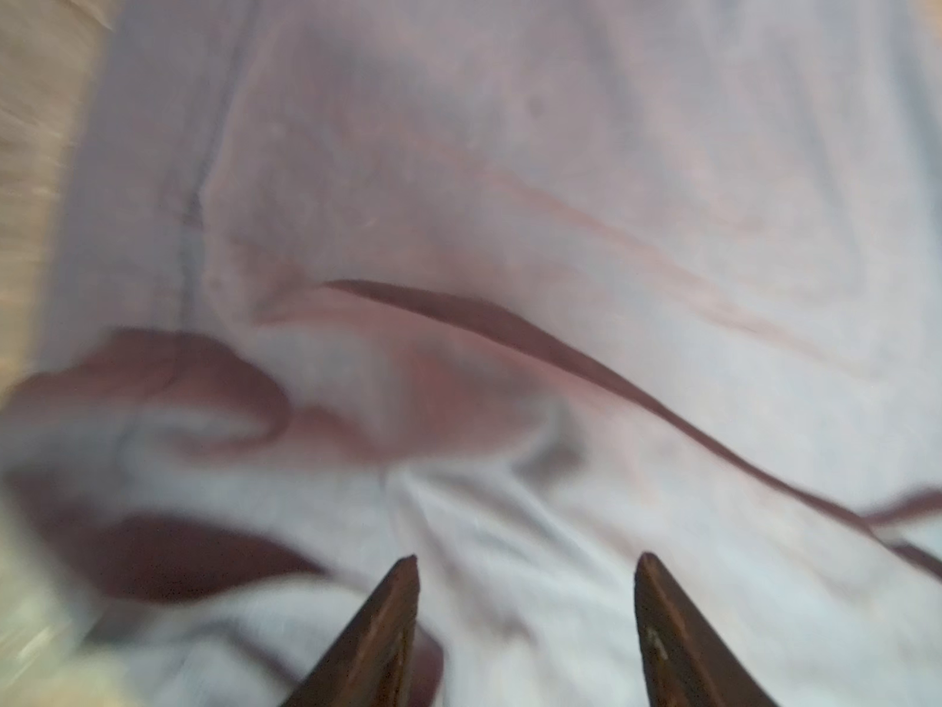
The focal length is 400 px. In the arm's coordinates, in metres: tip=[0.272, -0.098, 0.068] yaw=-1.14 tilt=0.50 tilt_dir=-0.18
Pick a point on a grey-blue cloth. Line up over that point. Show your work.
Grey-blue cloth: at (524, 290)
Spot straight below the gripper: (473, 481)
Error right in the image ≈ 0.021 m
Error up in the image ≈ 0.069 m
Image right, in the arm's axes = (cos(yaw), sin(yaw)) = (cos(-1.14), sin(-1.14)) = (0.418, -0.909)
Image up, in the arm's axes = (-sin(yaw), cos(yaw)) = (0.909, 0.418)
Move = error right × image right + error up × image up = 0.021 × (0.418, -0.909) + 0.069 × (0.909, 0.418) = (0.071, 0.010) m
New position = tip + move = (0.272, -0.098) + (0.071, 0.010) = (0.343, -0.088) m
Length of the move = √(0.071² + 0.010²) = 0.072 m
Lined up before moving (within 0.02 m)? 0.072 ≥ 0.02, so no
